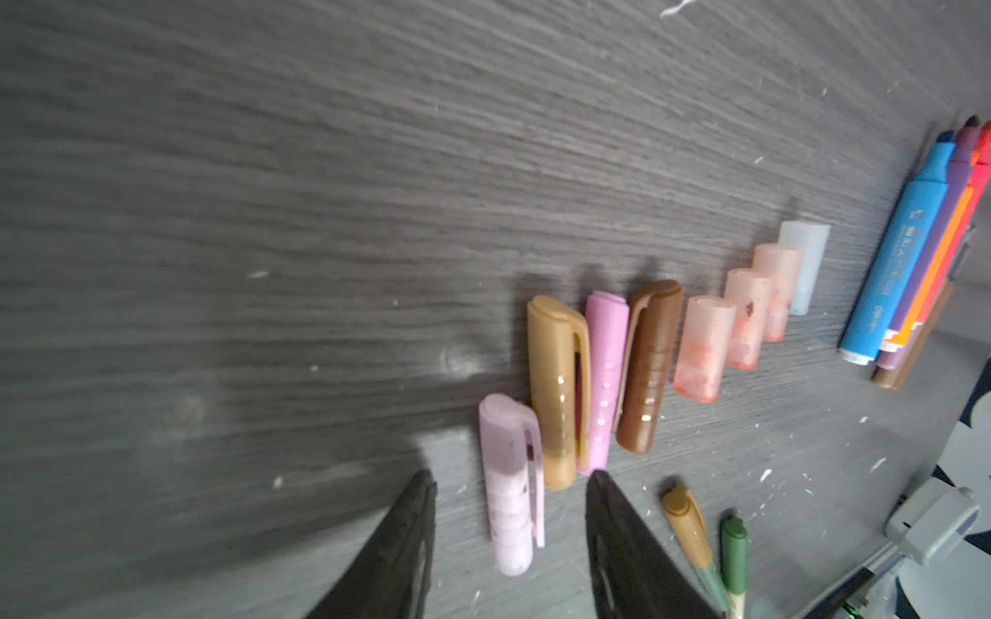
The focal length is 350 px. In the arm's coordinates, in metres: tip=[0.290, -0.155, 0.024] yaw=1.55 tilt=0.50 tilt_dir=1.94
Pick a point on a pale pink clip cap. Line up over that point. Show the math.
Pale pink clip cap: pixel (507, 420)
Spot straight below the gripper: (498, 483)
Error right in the image ≈ 0.003 m
Error up in the image ≈ 0.019 m
Image right, in the arm's axes = (cos(yaw), sin(yaw)) = (cos(1.55), sin(1.55)) = (0.021, 1.000)
Image up, in the arm's axes = (-sin(yaw), cos(yaw)) = (-1.000, 0.021)
Move = error right × image right + error up × image up = 0.003 × (0.021, 1.000) + 0.019 × (-1.000, 0.021) = (-0.019, 0.003) m
Goal = tip + move = (0.290, -0.155) + (-0.019, 0.003) = (0.271, -0.152) m
Distance to move = √((-0.019)² + 0.003²) = 0.019 m
Lined up before the move (within 0.02 m)? 0.019 < 0.02, so yes
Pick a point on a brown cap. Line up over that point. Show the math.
Brown cap: pixel (655, 306)
Spot straight below the gripper: (498, 483)
Error right in the image ≈ 0.055 m
Error up in the image ≈ 0.041 m
Image right, in the arm's axes = (cos(yaw), sin(yaw)) = (cos(1.55), sin(1.55)) = (0.021, 1.000)
Image up, in the arm's axes = (-sin(yaw), cos(yaw)) = (-1.000, 0.021)
Move = error right × image right + error up × image up = 0.055 × (0.021, 1.000) + 0.041 × (-1.000, 0.021) = (-0.040, 0.056) m
Goal = tip + move = (0.290, -0.155) + (-0.040, 0.056) = (0.250, -0.099) m
Distance to move = √((-0.040)² + 0.056²) = 0.069 m
Lined up before the move (within 0.02 m)? 0.069 ≥ 0.02, so no
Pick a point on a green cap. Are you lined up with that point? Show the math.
Green cap: pixel (734, 532)
Spot straight below the gripper: (498, 483)
Error right in the image ≈ 0.149 m
Error up in the image ≈ -0.100 m
Image right, in the arm's axes = (cos(yaw), sin(yaw)) = (cos(1.55), sin(1.55)) = (0.021, 1.000)
Image up, in the arm's axes = (-sin(yaw), cos(yaw)) = (-1.000, 0.021)
Move = error right × image right + error up × image up = 0.149 × (0.021, 1.000) + (-0.100) × (-1.000, 0.021) = (0.103, 0.147) m
Goal = tip + move = (0.290, -0.155) + (0.103, 0.147) = (0.393, -0.008) m
Distance to move = √(0.103² + 0.147²) = 0.179 m
Lined up (within 0.02 m)? 0.179 ≥ 0.02, so no
